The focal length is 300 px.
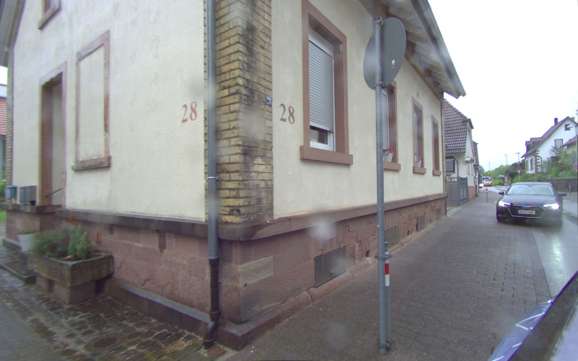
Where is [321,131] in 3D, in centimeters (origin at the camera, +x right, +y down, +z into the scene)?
(61, -73, 504)

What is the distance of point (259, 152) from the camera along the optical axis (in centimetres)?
304

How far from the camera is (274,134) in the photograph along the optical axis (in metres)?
3.26

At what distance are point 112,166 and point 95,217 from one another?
839 mm

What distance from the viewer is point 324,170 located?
424cm

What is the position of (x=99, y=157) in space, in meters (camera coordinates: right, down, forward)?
(-2.91, -0.30, 4.68)

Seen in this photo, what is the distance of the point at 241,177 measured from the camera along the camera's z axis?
9.34ft

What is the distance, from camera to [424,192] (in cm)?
917

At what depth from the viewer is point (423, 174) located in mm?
9063

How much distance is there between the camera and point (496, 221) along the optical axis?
10.7m

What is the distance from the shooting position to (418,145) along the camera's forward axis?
9.34 m

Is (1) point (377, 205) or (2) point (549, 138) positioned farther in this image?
(2) point (549, 138)

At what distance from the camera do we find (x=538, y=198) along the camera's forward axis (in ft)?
32.4

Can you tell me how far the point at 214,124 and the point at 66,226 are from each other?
3533 mm

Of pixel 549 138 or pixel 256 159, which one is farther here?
pixel 549 138

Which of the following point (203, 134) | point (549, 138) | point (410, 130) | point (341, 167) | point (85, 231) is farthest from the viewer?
point (549, 138)

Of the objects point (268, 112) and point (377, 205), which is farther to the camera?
point (377, 205)

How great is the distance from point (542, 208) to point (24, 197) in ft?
48.2

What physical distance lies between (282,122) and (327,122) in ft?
4.50

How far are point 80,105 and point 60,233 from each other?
219cm

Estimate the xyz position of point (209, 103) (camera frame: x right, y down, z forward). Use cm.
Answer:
(-75, -71, 297)

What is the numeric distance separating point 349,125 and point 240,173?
262cm

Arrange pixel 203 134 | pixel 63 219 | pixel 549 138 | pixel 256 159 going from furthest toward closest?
pixel 549 138
pixel 63 219
pixel 203 134
pixel 256 159
